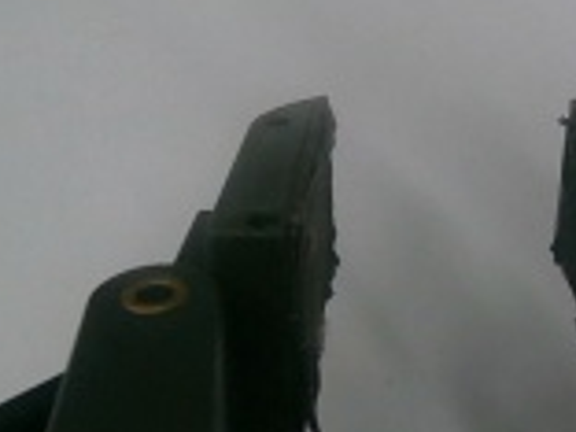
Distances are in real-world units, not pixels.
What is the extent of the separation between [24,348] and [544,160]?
0.108 meters

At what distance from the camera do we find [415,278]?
15.4 cm

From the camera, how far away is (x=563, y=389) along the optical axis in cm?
14.2

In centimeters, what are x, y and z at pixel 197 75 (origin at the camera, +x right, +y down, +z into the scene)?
(-2.0, -3.2, 18.0)

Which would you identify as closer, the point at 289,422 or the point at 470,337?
the point at 289,422

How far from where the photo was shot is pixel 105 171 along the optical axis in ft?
0.568

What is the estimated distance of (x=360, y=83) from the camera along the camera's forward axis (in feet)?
0.569

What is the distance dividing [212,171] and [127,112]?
0.083ft

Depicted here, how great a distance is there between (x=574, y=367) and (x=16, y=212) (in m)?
0.114

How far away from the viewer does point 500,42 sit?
0.172 meters

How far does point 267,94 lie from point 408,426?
0.248ft

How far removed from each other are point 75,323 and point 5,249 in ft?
0.076

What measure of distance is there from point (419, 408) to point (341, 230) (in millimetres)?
37

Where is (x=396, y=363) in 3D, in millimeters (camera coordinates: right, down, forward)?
(20, 27, 148)

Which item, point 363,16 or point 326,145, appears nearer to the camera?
point 326,145

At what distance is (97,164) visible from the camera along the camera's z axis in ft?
0.572

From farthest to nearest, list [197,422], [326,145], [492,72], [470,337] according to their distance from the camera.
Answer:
[492,72]
[470,337]
[326,145]
[197,422]

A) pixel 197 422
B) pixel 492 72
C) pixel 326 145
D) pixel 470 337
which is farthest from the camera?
pixel 492 72

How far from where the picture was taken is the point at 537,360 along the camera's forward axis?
0.474ft

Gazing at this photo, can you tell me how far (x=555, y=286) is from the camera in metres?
0.149

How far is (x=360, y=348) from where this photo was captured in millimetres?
150

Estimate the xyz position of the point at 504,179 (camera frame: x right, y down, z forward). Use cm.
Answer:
(4.4, -0.8, 15.9)

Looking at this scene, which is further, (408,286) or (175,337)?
(408,286)
